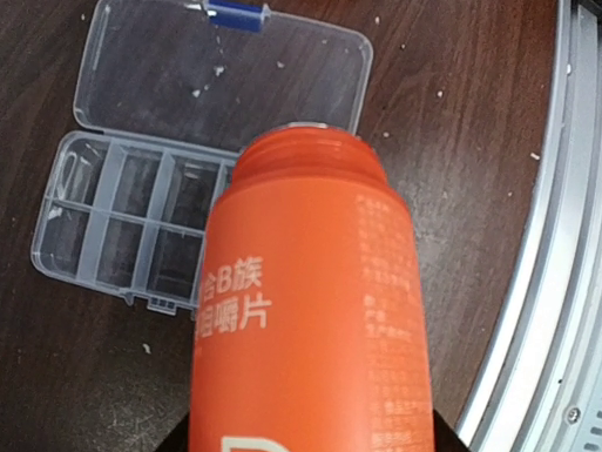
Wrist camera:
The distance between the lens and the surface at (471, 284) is 0.184 metres.
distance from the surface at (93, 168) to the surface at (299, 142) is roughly 0.123 metres
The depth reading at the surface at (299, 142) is 0.090 metres.
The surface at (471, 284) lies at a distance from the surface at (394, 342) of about 0.137 metres.
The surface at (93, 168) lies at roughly 0.166 metres from the camera.
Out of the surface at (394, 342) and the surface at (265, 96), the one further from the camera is the surface at (265, 96).
